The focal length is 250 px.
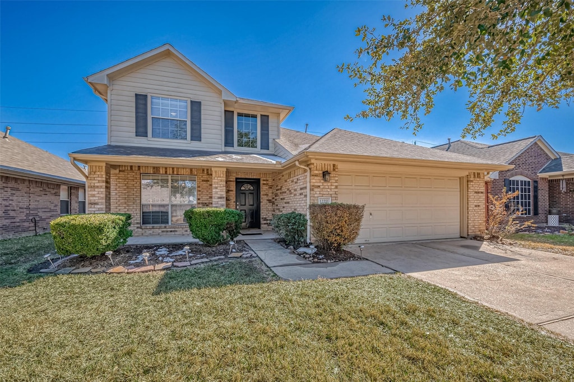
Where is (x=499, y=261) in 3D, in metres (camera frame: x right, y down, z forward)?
(4.79, 1.60, 5.70)

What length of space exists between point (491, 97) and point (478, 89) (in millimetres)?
285

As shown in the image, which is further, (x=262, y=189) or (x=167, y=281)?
(x=262, y=189)

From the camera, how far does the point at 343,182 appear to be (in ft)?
24.4

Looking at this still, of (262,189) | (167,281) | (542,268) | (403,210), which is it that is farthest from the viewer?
(262,189)

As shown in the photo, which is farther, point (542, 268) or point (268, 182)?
point (268, 182)

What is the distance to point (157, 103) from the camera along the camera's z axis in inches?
375

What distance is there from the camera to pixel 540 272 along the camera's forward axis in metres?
4.84

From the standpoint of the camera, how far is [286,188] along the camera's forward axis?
9.08 meters

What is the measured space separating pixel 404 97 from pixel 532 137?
14709 mm

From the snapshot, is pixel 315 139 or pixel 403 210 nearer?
pixel 403 210

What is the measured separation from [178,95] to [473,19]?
9.43 m

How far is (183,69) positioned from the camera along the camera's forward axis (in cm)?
992

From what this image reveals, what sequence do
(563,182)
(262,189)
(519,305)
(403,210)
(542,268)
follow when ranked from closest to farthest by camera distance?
1. (519,305)
2. (542,268)
3. (403,210)
4. (262,189)
5. (563,182)

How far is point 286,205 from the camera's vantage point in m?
9.03

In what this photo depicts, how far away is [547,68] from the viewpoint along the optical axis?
4.06 metres

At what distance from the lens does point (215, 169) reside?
8.67 metres

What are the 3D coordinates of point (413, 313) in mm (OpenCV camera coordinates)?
(1555, 1503, 3102)

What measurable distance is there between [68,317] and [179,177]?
276 inches

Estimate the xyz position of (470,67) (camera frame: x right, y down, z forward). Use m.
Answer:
(3.06, -2.06, 4.22)

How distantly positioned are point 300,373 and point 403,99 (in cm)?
454

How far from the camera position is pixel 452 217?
8.79 metres

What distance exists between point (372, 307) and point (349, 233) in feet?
9.60
